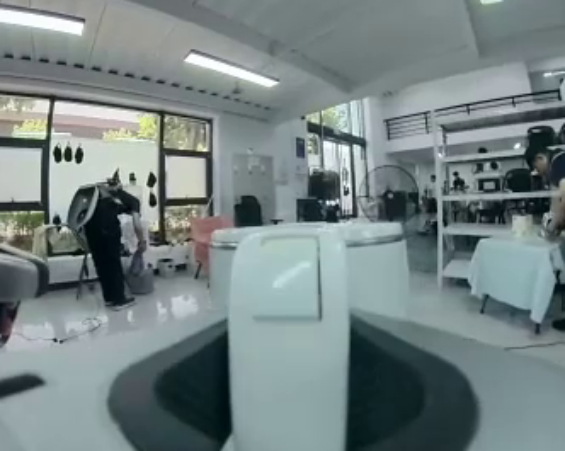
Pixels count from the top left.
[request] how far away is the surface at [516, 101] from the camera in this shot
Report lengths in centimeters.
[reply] 458.5
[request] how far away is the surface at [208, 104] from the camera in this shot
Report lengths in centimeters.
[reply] 385.2
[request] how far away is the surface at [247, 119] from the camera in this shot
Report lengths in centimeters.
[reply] 442.5
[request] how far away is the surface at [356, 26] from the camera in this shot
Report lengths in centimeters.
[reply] 207.0
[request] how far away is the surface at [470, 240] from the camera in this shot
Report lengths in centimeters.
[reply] 313.7
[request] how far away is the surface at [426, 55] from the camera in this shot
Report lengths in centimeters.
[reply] 248.4
